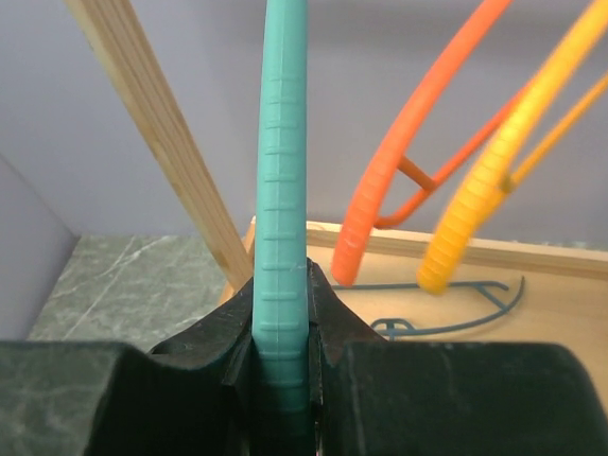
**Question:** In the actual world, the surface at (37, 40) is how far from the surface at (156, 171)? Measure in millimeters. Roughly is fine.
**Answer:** 223

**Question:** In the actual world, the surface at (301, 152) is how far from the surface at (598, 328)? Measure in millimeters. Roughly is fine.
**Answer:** 614

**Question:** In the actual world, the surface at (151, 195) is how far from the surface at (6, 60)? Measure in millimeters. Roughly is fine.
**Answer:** 263

